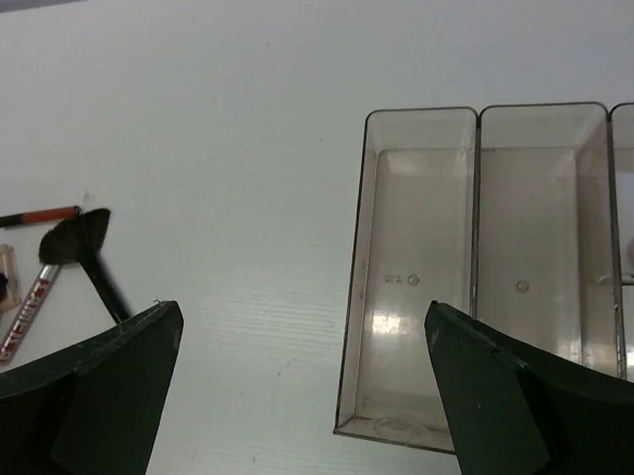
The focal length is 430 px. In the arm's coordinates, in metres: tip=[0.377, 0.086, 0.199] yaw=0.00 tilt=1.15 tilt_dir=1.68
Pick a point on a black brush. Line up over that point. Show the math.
Black brush: at (76, 240)
Going straight down, the gripper lands at: (366, 345)
Gap right in the image ≈ -0.274 m
Gap up in the image ≈ 0.102 m
Image right, in the arm's axes = (cos(yaw), sin(yaw)) = (cos(0.00), sin(0.00)) = (1.000, 0.000)
Image up, in the arm's axes = (-sin(yaw), cos(yaw)) = (0.000, 1.000)
Move = gap right × image right + gap up × image up = -0.274 × (1.000, 0.000) + 0.102 × (0.000, 1.000) = (-0.274, 0.102) m
Target = tip + move = (0.377, 0.086) + (-0.274, 0.102) = (0.103, 0.188) m
Length of the move = √((-0.274)² + 0.102²) = 0.292 m
Lined up before the move (within 0.02 m)? 0.292 ≥ 0.02, so no
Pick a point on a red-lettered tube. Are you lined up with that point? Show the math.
Red-lettered tube: at (37, 292)
Going straight down, the gripper lands at: (366, 345)
Gap right in the image ≈ -0.316 m
Gap up in the image ≈ 0.053 m
Image right, in the arm's axes = (cos(yaw), sin(yaw)) = (cos(0.00), sin(0.00)) = (1.000, 0.000)
Image up, in the arm's axes = (-sin(yaw), cos(yaw)) = (0.000, 1.000)
Move = gap right × image right + gap up × image up = -0.316 × (1.000, 0.000) + 0.053 × (0.000, 1.000) = (-0.316, 0.053) m
Target = tip + move = (0.377, 0.086) + (-0.316, 0.053) = (0.061, 0.139) m
Length of the move = √((-0.316)² + 0.053²) = 0.320 m
Lined up (within 0.02 m)? 0.320 ≥ 0.02, so no
